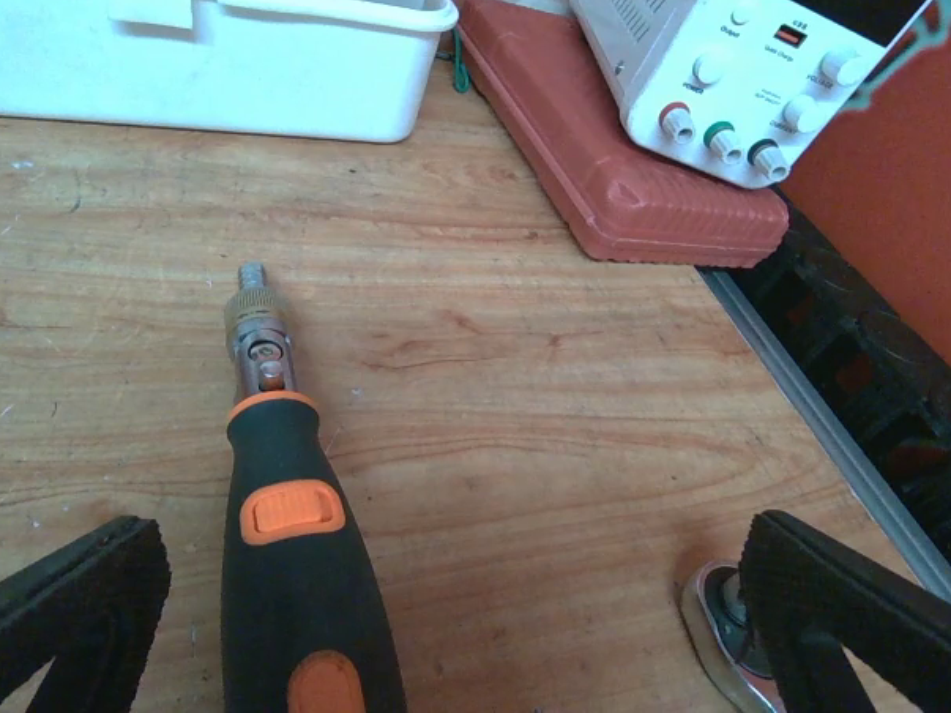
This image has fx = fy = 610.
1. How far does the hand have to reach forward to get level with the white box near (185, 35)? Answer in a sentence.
Ignoring sideways offset, the white box near (185, 35) is ahead of the fingertips along the approach axis by 21.2 centimeters.
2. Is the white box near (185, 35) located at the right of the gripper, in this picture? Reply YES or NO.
NO.
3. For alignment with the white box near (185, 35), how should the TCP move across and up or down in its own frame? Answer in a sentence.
Aligning the claw with the white box near (185, 35) in the gripper frame takes 11.6 centimeters to the left and 6.8 centimeters up.
